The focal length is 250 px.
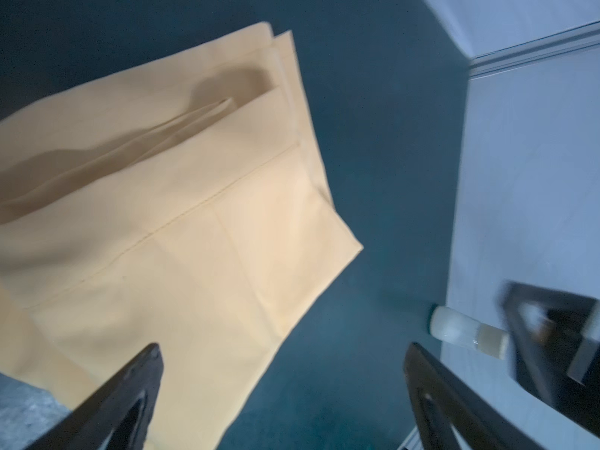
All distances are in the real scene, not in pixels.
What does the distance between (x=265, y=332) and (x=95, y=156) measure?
17.1 cm

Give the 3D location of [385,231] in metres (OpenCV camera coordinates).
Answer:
(0.118, 0.007, 0.364)

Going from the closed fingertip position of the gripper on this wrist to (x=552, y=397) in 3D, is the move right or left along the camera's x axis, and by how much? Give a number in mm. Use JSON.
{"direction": "right", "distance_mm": 149}

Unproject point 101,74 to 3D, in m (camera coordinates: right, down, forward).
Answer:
(-0.110, -0.077, 0.129)

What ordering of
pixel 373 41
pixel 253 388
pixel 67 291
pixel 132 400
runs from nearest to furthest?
pixel 132 400 → pixel 67 291 → pixel 253 388 → pixel 373 41

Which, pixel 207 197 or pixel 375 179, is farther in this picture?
pixel 375 179

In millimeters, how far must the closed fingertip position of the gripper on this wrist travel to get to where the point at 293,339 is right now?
173

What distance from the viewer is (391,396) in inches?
17.29

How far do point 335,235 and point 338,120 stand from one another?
11.3 cm

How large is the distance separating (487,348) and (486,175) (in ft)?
1.040

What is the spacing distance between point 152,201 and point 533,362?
0.722ft

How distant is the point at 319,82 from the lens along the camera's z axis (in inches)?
9.59

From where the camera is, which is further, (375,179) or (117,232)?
(375,179)

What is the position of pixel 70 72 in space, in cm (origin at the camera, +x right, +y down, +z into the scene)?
(-11.9, -7.4, 12.0)

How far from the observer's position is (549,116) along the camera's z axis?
0.497 meters

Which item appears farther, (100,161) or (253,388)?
(253,388)

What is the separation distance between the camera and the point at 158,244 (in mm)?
145

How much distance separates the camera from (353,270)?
0.318m

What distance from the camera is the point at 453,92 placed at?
49.4cm

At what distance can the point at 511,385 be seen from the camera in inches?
21.83

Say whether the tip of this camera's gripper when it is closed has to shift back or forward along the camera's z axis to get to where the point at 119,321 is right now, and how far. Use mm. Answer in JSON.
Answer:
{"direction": "forward", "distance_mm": 45}

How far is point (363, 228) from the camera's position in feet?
1.061

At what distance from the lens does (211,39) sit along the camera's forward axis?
16.7 centimetres

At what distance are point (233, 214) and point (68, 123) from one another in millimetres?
100

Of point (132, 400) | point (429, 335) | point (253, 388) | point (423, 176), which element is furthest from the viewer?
point (429, 335)

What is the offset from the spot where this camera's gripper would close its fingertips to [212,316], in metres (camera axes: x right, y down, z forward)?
(-0.055, 0.012, 0.082)

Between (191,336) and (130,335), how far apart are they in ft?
0.123
